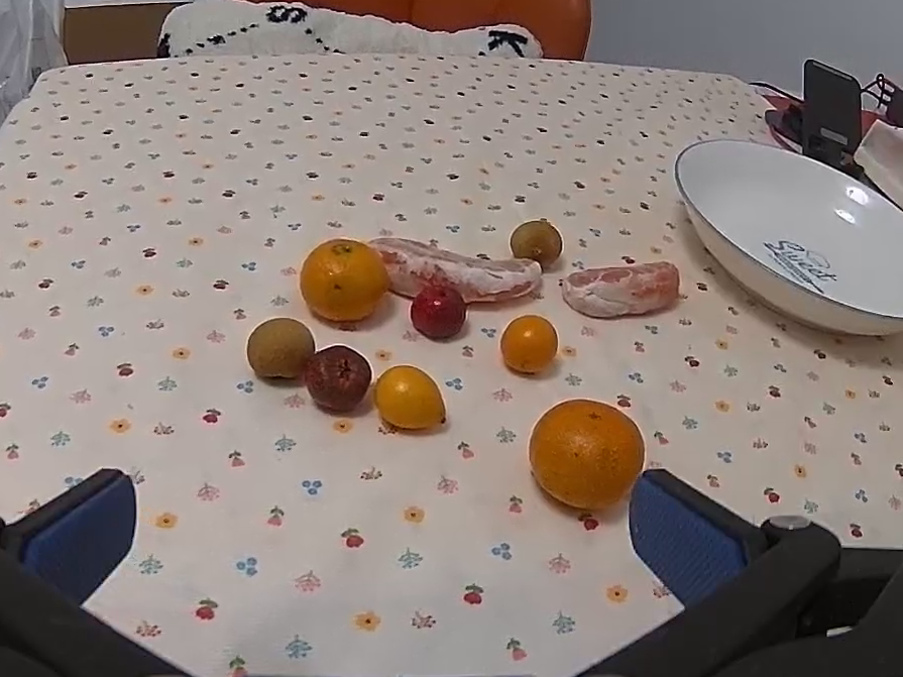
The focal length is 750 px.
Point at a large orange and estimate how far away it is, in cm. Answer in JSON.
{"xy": [586, 450], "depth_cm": 25.5}
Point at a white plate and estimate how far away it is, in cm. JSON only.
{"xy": [799, 231], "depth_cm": 46.3}
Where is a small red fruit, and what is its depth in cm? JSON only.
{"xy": [435, 309], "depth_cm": 33.7}
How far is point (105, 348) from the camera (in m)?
0.313
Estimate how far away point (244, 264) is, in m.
0.374
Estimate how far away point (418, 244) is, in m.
0.376
